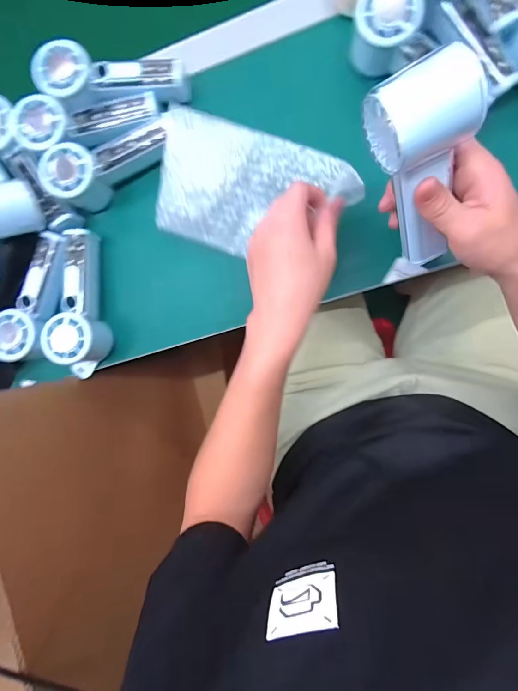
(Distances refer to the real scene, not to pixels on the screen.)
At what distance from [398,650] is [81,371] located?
0.433 metres

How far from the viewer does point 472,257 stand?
0.913ft

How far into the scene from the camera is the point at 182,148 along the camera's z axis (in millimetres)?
372

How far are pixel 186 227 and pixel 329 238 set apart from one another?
16.7 cm

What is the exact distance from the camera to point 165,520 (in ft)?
1.494

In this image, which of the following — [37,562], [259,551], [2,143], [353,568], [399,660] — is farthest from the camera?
[2,143]

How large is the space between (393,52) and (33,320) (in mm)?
473

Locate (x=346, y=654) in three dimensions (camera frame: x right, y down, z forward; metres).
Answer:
(0.043, 0.150, 0.175)

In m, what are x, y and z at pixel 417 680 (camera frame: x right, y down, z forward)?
(0.067, 0.141, 0.152)

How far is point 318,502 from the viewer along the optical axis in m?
0.316

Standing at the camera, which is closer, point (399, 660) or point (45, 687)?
point (399, 660)

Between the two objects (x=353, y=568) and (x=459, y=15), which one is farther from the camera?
(x=459, y=15)

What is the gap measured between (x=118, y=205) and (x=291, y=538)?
1.357 feet

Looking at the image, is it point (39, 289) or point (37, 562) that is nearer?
point (37, 562)

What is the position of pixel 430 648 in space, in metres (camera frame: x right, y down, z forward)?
(0.078, 0.138, 0.164)

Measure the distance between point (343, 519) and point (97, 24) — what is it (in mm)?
1060

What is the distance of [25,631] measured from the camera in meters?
0.298

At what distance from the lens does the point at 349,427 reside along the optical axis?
42.4 cm

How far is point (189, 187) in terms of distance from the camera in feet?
1.254

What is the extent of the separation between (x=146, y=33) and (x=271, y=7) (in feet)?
2.047

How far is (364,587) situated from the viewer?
21.1 cm

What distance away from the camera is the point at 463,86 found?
0.216 metres

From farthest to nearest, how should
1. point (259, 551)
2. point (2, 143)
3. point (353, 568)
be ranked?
point (2, 143)
point (259, 551)
point (353, 568)
